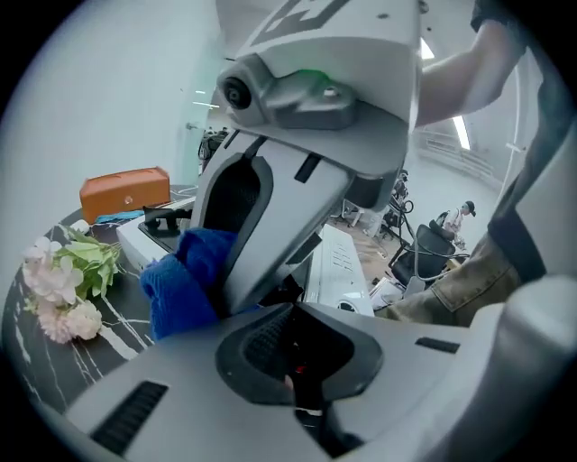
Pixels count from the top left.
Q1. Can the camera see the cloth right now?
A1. yes

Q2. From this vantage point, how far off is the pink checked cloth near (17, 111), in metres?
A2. no pink checked cloth in this image

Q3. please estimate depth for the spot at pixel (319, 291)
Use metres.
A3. approx. 0.138 m

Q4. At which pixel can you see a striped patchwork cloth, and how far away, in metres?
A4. no striped patchwork cloth visible

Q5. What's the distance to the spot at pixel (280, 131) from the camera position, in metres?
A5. approx. 0.070 m

